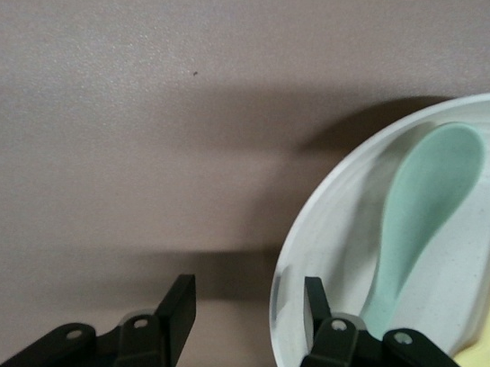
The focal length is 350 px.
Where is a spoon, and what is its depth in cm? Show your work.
Pixel: (439, 172)
Endpoints: (372, 283), (467, 125)
Size in pixels = √((467 − 372)² + (283 − 125)²) = 184 px
Physical size ≈ 8.4 cm
Distance = focal length × physical size ÷ size in pixels = 350 × 8.4 ÷ 184 = 16.0 cm
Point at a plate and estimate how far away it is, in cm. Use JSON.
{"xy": [333, 241], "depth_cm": 17.7}
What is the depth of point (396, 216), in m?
0.162
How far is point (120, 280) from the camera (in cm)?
17.4
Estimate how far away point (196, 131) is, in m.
0.161
